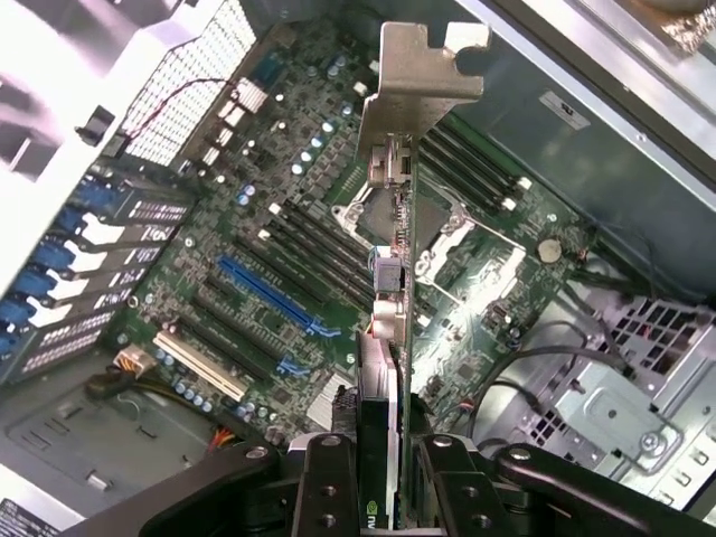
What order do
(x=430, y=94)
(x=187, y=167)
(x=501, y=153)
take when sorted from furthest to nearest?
(x=501, y=153) > (x=187, y=167) > (x=430, y=94)

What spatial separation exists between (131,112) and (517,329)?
320mm

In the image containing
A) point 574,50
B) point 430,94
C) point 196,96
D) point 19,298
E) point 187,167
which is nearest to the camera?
point 430,94

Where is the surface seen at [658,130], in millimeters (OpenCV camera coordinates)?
(147, -70, 212)

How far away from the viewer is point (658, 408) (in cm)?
29.9

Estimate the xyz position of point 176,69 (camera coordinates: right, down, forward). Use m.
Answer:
(-0.103, -0.116, 0.248)

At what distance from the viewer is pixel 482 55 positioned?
246 millimetres

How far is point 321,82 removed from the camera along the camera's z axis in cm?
35.2

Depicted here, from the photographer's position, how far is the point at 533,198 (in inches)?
14.27

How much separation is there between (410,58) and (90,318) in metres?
0.312

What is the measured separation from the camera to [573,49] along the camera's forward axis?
0.680 feet

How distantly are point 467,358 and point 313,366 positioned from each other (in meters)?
0.130

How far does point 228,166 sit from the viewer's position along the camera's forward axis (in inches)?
13.99

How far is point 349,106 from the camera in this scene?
0.349 m

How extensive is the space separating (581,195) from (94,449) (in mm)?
382

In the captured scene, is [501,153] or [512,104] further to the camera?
[501,153]

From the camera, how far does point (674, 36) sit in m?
0.371

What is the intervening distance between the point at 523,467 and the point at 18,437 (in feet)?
0.914

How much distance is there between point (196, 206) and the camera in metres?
0.359

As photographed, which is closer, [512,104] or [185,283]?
[512,104]

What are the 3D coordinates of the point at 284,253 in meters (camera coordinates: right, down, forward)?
(-0.055, -0.015, 0.337)

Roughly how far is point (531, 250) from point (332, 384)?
0.657 ft

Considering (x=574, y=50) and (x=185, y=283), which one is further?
(x=185, y=283)
